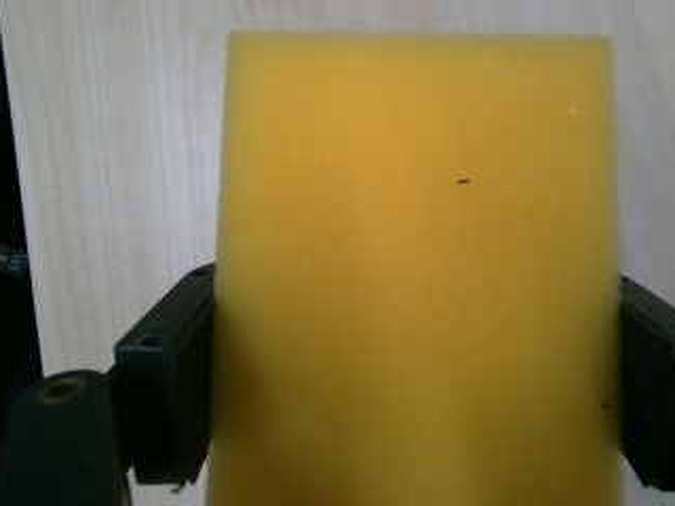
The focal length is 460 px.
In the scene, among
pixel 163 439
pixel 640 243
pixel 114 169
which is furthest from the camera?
pixel 114 169

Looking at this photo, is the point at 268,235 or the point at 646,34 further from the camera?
the point at 646,34

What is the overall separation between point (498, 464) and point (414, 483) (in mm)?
14

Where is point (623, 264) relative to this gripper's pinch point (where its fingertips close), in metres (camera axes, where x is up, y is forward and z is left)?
(0.003, 0.011, -0.066)

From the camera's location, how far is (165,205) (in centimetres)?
14.0

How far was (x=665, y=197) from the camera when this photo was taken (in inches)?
4.87

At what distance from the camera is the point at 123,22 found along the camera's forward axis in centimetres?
14.9

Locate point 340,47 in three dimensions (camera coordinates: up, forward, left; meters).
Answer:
(0.033, 0.074, -0.001)

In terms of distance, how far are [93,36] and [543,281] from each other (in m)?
0.155

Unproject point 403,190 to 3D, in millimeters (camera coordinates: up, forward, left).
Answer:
(10, 73, -11)

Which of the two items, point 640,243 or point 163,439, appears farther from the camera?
point 640,243

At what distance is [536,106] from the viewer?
0.072 meters

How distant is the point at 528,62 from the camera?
0.236 ft

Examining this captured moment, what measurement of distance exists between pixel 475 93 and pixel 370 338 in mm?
43

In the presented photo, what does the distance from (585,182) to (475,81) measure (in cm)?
2.4

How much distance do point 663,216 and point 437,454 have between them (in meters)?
0.100

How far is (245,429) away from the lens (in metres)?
0.075

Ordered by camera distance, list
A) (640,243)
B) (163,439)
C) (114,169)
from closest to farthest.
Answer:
(163,439), (640,243), (114,169)

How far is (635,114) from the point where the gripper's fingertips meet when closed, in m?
0.087

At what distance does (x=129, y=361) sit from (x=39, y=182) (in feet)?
0.360

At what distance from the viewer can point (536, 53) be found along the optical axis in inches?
2.83

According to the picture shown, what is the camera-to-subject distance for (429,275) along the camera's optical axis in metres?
0.073

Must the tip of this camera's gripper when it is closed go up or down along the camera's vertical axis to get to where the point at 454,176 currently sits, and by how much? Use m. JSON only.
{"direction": "up", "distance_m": 0.019}

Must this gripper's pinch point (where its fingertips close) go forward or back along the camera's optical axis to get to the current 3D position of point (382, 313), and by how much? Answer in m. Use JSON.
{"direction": "back", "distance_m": 0.039}

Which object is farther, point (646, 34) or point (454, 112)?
point (646, 34)

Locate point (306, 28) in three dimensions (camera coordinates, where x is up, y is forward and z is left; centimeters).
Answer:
(7.0, 14.2, 0.9)

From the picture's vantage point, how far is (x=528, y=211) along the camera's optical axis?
72mm
